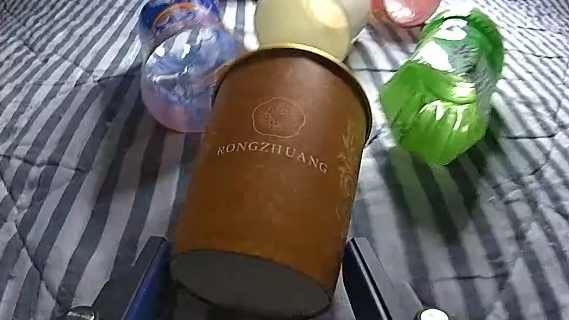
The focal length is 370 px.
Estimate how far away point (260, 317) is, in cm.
13.1
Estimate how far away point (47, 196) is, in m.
0.182
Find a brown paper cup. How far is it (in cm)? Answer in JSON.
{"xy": [262, 229], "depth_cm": 9.1}
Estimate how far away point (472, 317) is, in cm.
12.4
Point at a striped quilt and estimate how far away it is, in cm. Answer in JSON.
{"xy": [14, 175], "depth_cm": 19.6}
